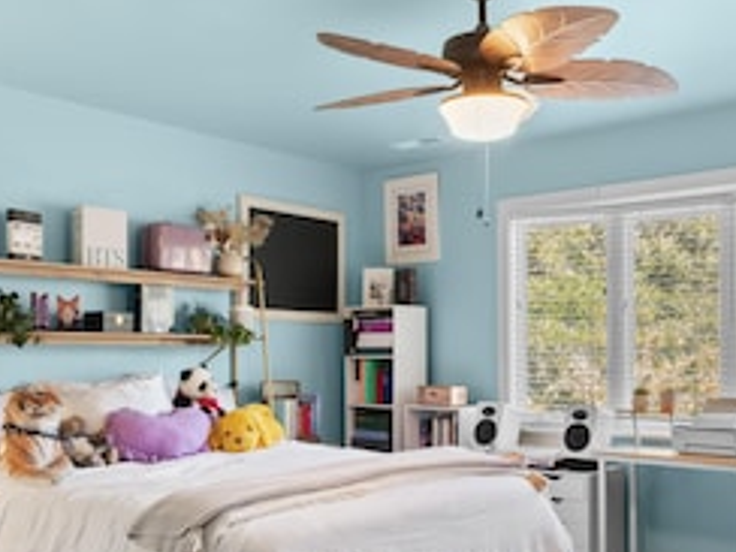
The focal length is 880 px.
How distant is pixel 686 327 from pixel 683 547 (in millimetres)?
1141

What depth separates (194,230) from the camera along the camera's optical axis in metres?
4.78

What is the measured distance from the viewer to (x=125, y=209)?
15.3ft

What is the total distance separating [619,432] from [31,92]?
3.46 m

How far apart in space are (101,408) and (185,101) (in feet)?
5.05

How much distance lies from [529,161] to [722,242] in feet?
4.05

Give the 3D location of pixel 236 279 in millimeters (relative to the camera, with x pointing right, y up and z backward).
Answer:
(-717, -29, -4915)

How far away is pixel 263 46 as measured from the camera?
358 cm

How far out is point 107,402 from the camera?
13.4 ft

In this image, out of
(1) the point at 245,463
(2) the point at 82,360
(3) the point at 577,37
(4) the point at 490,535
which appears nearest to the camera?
(3) the point at 577,37

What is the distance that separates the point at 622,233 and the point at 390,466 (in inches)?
89.4

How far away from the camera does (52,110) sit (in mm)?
4426

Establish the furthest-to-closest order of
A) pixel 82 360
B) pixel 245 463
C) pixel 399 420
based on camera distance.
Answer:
pixel 399 420 → pixel 82 360 → pixel 245 463

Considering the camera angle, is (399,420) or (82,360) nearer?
(82,360)

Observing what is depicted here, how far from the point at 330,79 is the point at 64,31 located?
3.68 ft

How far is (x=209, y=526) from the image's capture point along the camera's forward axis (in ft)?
8.23

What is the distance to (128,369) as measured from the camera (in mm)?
4614

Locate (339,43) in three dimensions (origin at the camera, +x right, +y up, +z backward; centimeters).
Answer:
(-8, 67, -259)

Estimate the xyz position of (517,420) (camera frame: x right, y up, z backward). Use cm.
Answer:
(86, -83, -490)

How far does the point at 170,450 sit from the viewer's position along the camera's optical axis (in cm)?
384

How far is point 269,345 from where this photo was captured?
5.28 meters

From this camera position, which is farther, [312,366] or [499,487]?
[312,366]

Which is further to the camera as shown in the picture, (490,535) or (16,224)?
(16,224)
